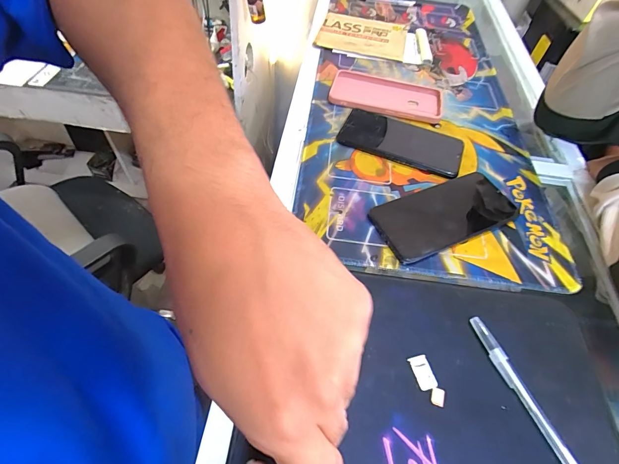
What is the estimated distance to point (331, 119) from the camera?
461 mm

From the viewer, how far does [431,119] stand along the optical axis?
466 millimetres

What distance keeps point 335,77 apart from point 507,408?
46.1 cm

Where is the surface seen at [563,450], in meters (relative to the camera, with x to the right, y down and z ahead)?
(0.187, 0.161, 0.249)

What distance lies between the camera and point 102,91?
881 millimetres

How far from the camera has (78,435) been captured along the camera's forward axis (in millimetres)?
191

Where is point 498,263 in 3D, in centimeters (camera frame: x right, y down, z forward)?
(19.3, 3.2, 34.4)

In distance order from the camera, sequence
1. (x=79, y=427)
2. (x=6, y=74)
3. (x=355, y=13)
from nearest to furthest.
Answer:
1. (x=79, y=427)
2. (x=355, y=13)
3. (x=6, y=74)

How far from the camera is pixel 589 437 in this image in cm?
25.5

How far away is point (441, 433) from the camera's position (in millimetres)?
253

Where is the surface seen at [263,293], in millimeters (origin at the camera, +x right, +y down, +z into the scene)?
(-18, 24, 129)

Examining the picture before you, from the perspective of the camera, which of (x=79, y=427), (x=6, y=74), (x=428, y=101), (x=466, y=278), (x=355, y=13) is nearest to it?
(x=79, y=427)

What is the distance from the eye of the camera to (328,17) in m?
0.608

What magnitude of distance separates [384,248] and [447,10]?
59.7cm

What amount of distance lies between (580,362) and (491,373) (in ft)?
0.250

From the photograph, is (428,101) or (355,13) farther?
(355,13)

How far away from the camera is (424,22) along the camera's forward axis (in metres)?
0.655

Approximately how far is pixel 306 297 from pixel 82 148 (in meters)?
1.871

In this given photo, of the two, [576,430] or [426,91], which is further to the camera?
[426,91]

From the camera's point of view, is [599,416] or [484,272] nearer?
[599,416]

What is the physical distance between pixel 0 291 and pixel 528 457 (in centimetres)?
35.2

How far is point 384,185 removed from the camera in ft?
1.305

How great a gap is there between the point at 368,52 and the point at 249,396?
1.928 ft
